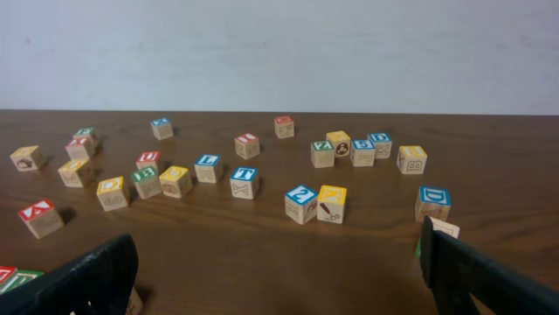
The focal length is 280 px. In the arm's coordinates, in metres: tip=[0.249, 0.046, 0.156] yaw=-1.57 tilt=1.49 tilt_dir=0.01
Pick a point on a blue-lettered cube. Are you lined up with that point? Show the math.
Blue-lettered cube: pixel (433, 197)
Spot straight below the gripper: below the image
Error right in the image ≈ 0.166 m
Error up in the image ≈ 0.193 m
Image right, in the arm's axes = (cos(yaw), sin(yaw)) = (cos(-1.57), sin(-1.57)) = (0.001, -1.000)
Image up, in the arm's axes = (-sin(yaw), cos(yaw)) = (1.000, 0.001)
Move = error right × image right + error up × image up = 0.166 × (0.001, -1.000) + 0.193 × (1.000, 0.001) = (0.193, -0.166) m
New position = tip + move = (0.249, 0.046) + (0.193, -0.166) = (0.442, -0.120) m
Length of the move = √(0.193² + (-0.166)²) = 0.255 m
Lined up (within 0.02 m)? 0.255 ≥ 0.02, so no
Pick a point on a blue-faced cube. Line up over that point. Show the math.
Blue-faced cube: pixel (381, 139)
Spot straight below the gripper: below the image
Error right in the image ≈ 0.149 m
Error up in the image ≈ 0.332 m
Image right, in the arm's axes = (cos(yaw), sin(yaw)) = (cos(-1.57), sin(-1.57)) = (0.001, -1.000)
Image up, in the arm's axes = (-sin(yaw), cos(yaw)) = (1.000, 0.001)
Move = error right × image right + error up × image up = 0.149 × (0.001, -1.000) + 0.332 × (1.000, 0.001) = (0.332, -0.149) m
New position = tip + move = (0.249, 0.046) + (0.332, -0.149) = (0.581, -0.103) m
Length of the move = √(0.332² + (-0.149)²) = 0.364 m
Lined up to begin with (within 0.02 m)? 0.364 ≥ 0.02, so no
